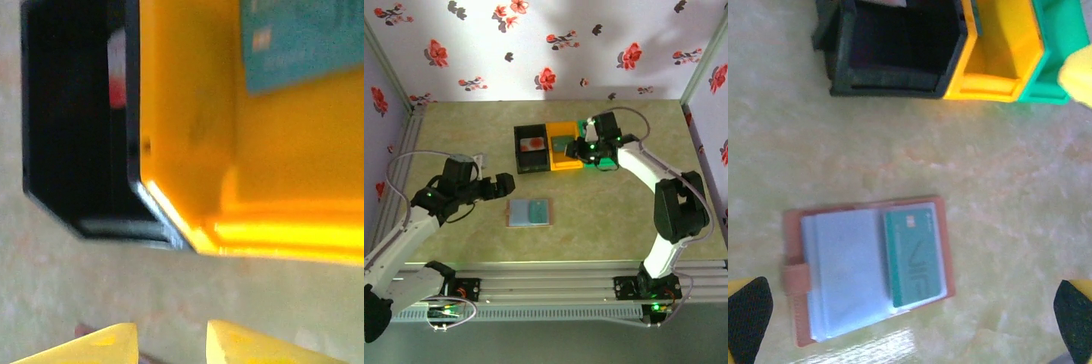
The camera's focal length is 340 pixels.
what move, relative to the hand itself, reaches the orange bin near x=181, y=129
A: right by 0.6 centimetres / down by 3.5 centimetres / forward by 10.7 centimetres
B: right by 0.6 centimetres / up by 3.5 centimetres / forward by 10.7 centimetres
B: right by 0.6 centimetres / up by 3.5 centimetres / forward by 10.7 centimetres
